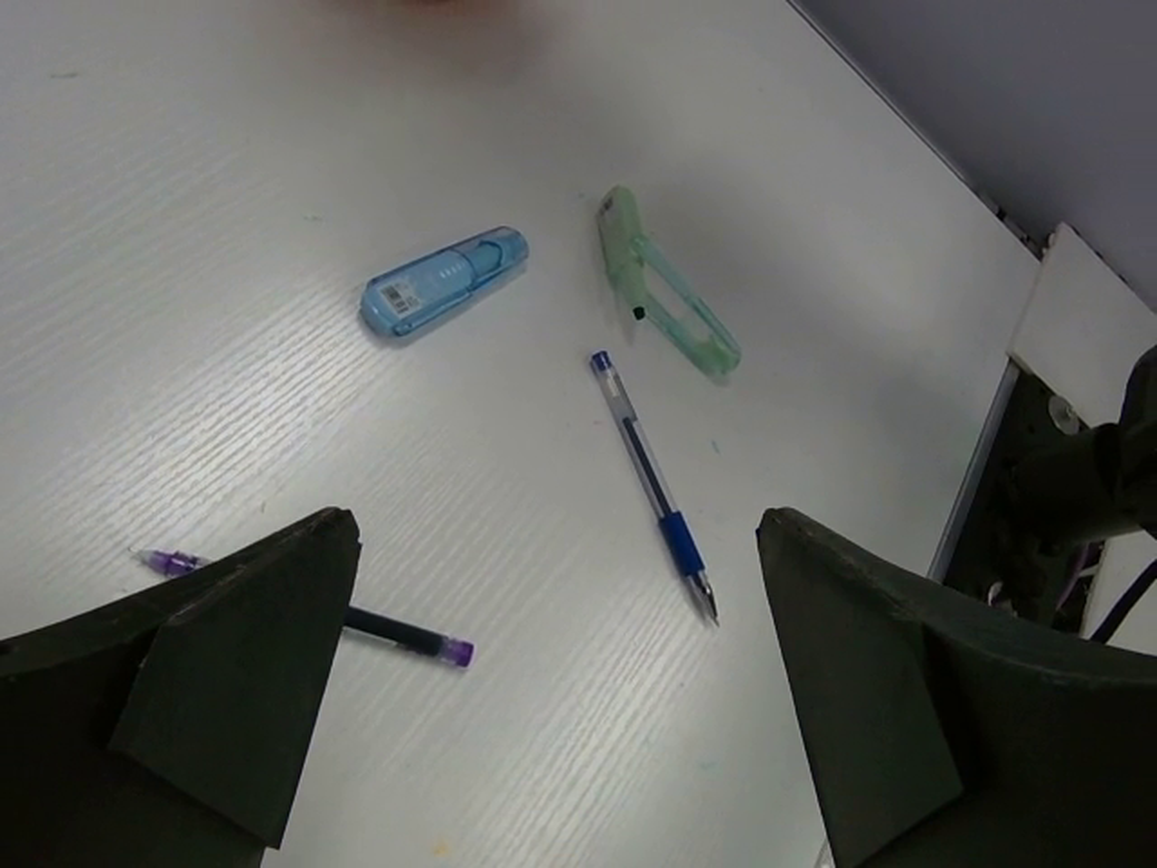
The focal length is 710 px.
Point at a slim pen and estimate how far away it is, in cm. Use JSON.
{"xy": [431, 641], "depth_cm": 26.2}
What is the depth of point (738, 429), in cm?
36.8
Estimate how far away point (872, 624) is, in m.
0.09
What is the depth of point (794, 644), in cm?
12.6
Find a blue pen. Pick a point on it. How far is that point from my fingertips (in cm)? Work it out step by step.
Where the fingertips would meet: pixel (555, 521), depth ≈ 14.9 cm
Blue pen: pixel (673, 525), depth ≈ 32.4 cm
Ahead = object depth - fingertip depth = 32.4 - 14.9 = 17.5 cm
Right of the fingertips ≈ 4.7 cm
Down from the fingertips ≈ 2.1 cm
Distance = √(ahead² + right² + down²) = √(17.5² + 4.7² + 2.1²) = 18.2 cm
